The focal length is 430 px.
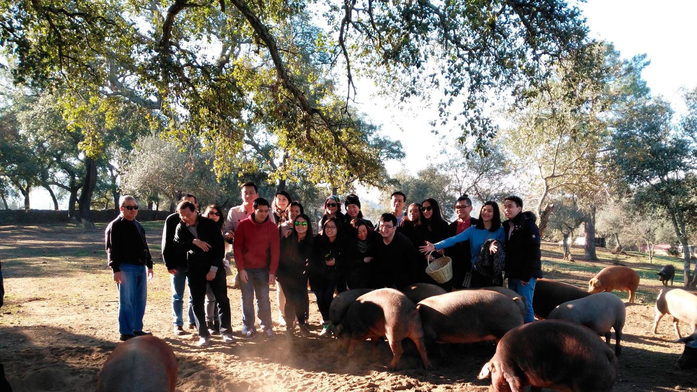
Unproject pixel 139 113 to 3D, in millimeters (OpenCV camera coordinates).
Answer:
(-8145, -3214, 16797)

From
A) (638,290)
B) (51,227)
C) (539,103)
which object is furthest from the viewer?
(51,227)

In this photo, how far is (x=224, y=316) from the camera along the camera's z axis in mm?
6320

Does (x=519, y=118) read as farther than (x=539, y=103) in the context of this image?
Yes

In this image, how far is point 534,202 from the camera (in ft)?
75.9

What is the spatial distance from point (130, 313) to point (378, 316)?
11.8 ft

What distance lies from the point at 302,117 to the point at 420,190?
91.6 ft

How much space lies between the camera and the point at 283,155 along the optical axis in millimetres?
14180

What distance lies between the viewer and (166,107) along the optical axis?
30.1 feet

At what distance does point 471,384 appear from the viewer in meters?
4.74

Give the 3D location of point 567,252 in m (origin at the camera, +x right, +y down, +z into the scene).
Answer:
(15.85, 4.06, 31.22)

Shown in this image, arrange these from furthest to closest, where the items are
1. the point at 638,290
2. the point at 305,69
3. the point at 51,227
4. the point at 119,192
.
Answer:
the point at 119,192 → the point at 51,227 → the point at 305,69 → the point at 638,290

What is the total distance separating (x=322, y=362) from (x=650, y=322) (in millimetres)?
6654

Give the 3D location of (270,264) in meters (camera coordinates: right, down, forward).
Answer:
(-1.16, 1.02, 6.38)

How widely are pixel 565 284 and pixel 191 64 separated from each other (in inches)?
313

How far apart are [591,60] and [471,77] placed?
7.05 ft

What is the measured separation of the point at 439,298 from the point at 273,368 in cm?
223

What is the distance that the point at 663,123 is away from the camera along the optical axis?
676 inches

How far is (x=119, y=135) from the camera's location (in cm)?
3047

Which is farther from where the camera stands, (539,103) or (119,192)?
(119,192)

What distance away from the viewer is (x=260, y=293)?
645 centimetres

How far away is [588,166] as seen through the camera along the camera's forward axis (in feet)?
53.8

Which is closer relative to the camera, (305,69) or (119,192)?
(305,69)
